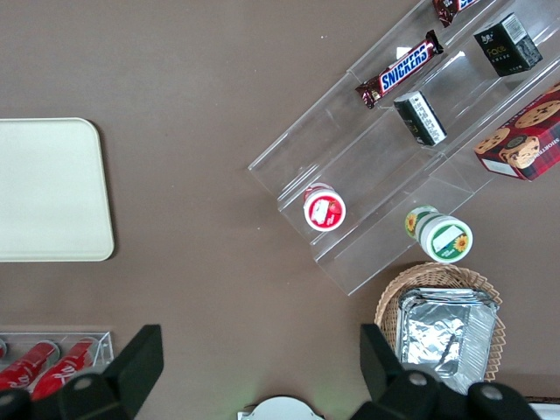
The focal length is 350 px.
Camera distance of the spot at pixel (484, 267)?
Its depth is about 25.6 in.
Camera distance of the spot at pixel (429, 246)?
Its depth is about 15.3 in.
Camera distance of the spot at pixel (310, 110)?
Its depth is about 22.5 in.
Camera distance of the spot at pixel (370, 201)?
Its depth is about 24.2 in.
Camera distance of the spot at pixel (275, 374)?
Its depth is about 28.1 in.
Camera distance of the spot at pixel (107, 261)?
Its depth is about 25.9 in.
